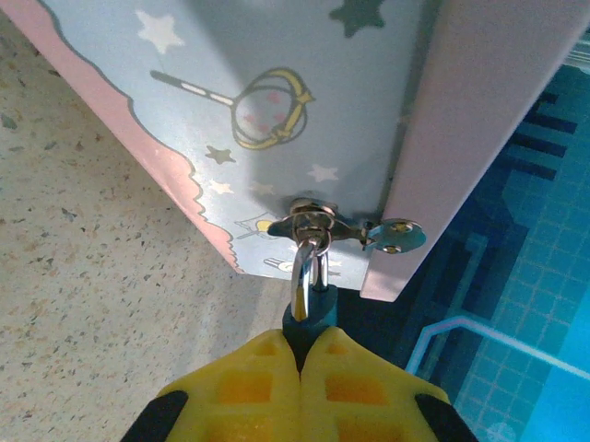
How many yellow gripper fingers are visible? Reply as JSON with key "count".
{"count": 2}
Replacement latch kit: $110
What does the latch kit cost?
$110
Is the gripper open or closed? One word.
closed
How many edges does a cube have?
12 edges
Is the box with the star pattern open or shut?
shut
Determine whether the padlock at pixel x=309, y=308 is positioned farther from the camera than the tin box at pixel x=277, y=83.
Yes
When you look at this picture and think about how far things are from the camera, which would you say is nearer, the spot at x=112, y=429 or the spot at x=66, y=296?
spot at x=66, y=296
